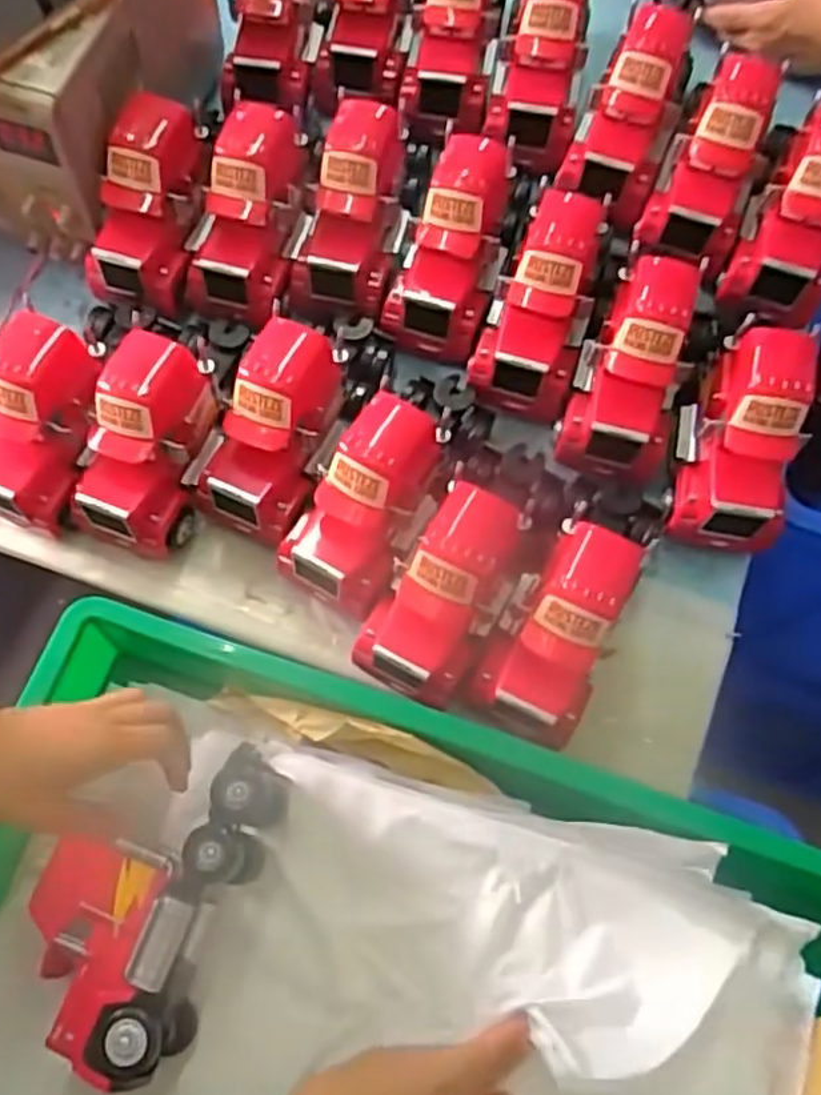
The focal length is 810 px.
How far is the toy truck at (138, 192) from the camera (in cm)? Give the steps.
Endpoints: (171, 100), (129, 308)
Physical size ≈ 16.0 cm
Apparent size = √((171 - 129)² + (308 - 100)²) = 212 px
Depth = focal length · physical size / apparent size = 810 · 16.0 / 212 = 61.1 cm
